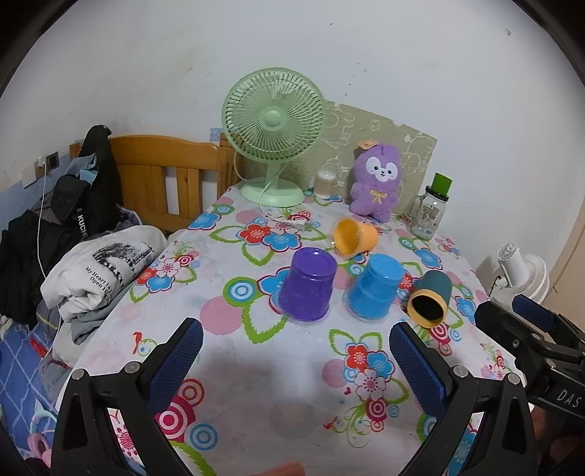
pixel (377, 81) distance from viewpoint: 45.8cm
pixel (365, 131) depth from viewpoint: 55.4cm
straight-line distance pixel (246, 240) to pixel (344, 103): 47.3cm
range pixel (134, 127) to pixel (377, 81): 84.7cm
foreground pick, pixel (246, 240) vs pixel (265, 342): pixel (265, 342)
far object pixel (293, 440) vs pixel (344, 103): pixel (344, 103)
